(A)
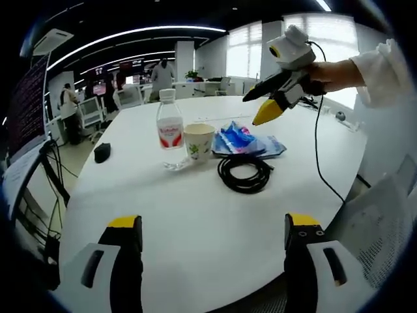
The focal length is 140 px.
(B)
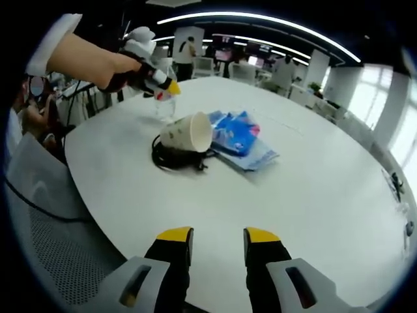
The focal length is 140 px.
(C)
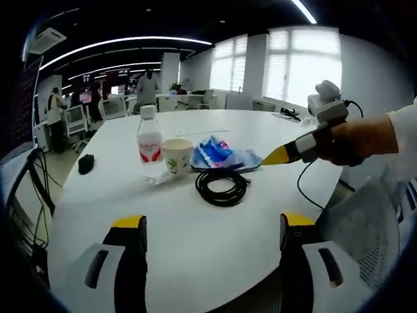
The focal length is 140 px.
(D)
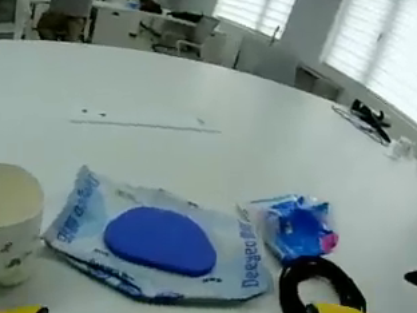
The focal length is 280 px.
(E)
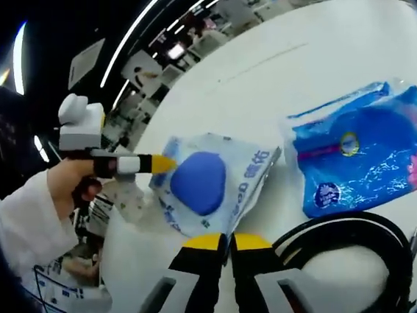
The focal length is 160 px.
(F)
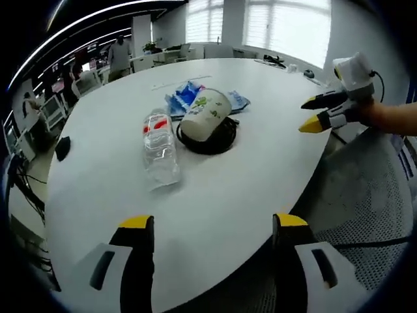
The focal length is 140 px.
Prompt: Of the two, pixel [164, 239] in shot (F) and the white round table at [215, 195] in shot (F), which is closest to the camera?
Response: pixel [164, 239] in shot (F)

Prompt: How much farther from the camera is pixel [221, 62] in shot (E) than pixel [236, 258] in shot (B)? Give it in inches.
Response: 13.6 in

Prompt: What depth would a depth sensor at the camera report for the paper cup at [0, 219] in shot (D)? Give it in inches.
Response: ~5.4 in

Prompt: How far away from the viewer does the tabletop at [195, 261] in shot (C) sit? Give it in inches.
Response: ~6.3 in

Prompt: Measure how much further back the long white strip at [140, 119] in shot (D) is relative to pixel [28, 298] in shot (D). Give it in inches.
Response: ~12.6 in

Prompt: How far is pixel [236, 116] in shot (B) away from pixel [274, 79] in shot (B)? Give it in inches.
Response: ~104.2 in

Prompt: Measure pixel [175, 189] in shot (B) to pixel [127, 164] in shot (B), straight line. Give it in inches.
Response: ~4.5 in

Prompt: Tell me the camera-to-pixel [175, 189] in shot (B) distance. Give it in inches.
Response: ~8.5 in

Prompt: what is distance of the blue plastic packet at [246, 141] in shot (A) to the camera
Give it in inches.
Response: ~14.3 in

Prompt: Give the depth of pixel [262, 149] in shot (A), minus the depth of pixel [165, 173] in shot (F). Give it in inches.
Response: 7.1 in

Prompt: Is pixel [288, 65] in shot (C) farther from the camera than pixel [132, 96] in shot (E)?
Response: nope

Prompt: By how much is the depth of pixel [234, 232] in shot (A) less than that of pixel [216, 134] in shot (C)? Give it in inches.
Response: 17.9 in

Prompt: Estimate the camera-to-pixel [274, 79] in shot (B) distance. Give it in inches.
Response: ~86.4 in

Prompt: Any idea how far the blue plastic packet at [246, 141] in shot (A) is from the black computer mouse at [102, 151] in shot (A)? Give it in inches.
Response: ~17.0 in

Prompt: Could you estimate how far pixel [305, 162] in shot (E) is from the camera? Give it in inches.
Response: ~3.8 in

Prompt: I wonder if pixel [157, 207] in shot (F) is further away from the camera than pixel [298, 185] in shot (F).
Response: nope

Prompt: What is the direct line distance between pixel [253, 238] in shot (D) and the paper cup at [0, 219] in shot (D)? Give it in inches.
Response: ~9.5 in

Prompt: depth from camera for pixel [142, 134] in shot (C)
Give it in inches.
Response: ~9.4 in

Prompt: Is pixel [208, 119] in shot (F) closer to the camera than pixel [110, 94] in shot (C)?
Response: yep

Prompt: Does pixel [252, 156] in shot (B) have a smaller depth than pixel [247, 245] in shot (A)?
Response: nope

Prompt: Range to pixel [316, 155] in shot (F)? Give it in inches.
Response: ~9.8 in

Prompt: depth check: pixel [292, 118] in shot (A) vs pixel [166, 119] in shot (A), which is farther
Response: pixel [292, 118] in shot (A)

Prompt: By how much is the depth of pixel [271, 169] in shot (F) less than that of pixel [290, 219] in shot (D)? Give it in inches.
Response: 5.3 in

